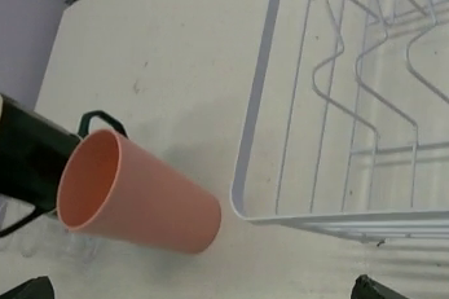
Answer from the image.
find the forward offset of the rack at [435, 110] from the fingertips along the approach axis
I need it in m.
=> About 0.198 meters.
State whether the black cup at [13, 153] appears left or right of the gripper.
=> From what I can see, left.
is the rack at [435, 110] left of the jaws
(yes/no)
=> no
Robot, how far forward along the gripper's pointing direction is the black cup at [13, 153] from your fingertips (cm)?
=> About 22.2 centimeters, forward only.
